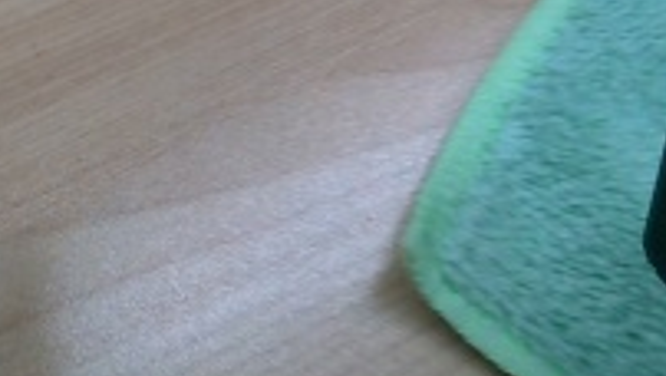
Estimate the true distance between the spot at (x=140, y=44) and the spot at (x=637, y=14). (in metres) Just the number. 0.097
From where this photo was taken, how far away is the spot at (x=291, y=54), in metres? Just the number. 0.130
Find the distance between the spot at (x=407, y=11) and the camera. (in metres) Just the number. 0.137
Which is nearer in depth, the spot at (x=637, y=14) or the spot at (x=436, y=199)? spot at (x=436, y=199)
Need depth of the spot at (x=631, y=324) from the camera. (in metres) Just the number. 0.120
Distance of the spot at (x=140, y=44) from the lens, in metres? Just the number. 0.126
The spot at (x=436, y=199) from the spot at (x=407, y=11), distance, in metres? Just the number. 0.038
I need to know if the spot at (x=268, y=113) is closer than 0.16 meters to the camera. yes
